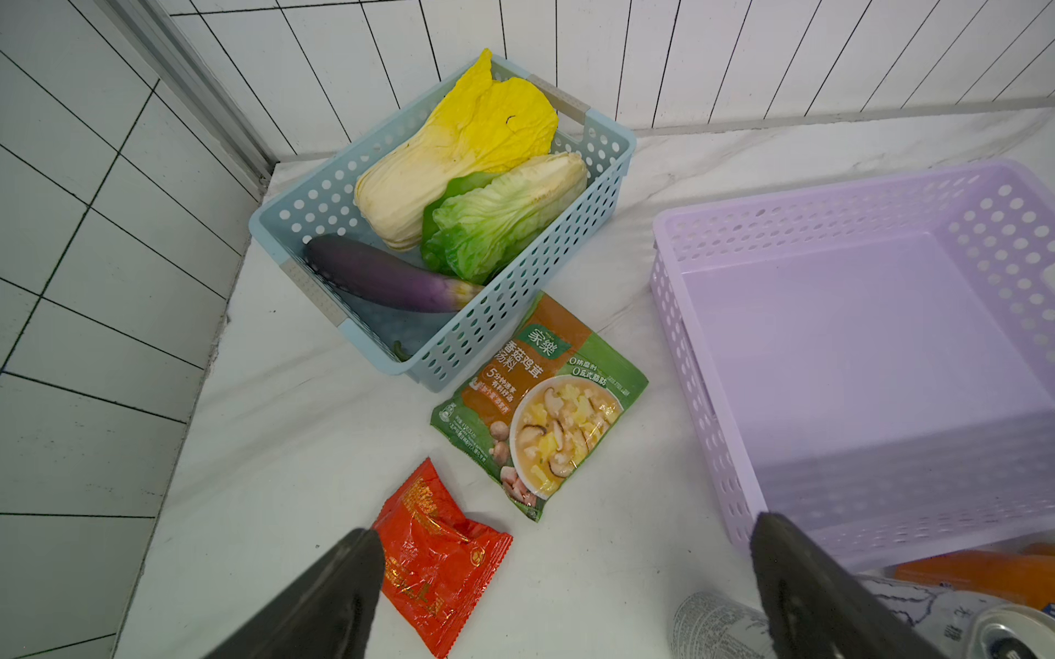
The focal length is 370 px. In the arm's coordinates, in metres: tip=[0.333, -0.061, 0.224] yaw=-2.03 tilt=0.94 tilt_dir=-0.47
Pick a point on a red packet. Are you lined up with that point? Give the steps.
Red packet: at (440, 553)
Where the gripper would land if lowered straight down: (544, 535)
Gap right in the image ≈ -0.075 m
Gap up in the image ≈ -0.010 m
Image right, in the arm's axes = (cos(yaw), sin(yaw)) = (cos(-2.03), sin(-2.03)) = (-0.443, -0.896)
Image up, in the arm's axes = (-sin(yaw), cos(yaw)) = (0.896, -0.443)
Move = gap right × image right + gap up × image up = -0.075 × (-0.443, -0.896) + (-0.010) × (0.896, -0.443) = (0.024, 0.072) m
New position = tip + move = (0.333, -0.061) + (0.024, 0.072) = (0.357, 0.011) m
Distance to move = √(0.024² + 0.072²) = 0.076 m
Lined up (within 0.02 m)? 0.076 ≥ 0.02, so no
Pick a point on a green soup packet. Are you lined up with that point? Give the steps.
Green soup packet: at (542, 405)
Where the gripper would land if lowered straight down: (544, 535)
Gap right in the image ≈ -0.001 m
Gap up in the image ≈ 0.093 m
Image right, in the arm's axes = (cos(yaw), sin(yaw)) = (cos(-2.03), sin(-2.03)) = (-0.443, -0.896)
Image up, in the arm's axes = (-sin(yaw), cos(yaw)) = (0.896, -0.443)
Move = gap right × image right + gap up × image up = -0.001 × (-0.443, -0.896) + 0.093 × (0.896, -0.443) = (0.084, -0.040) m
New position = tip + move = (0.333, -0.061) + (0.084, -0.040) = (0.417, -0.101) m
Distance to move = √(0.084² + (-0.040)²) = 0.093 m
Lined up (within 0.02 m)? 0.093 ≥ 0.02, so no
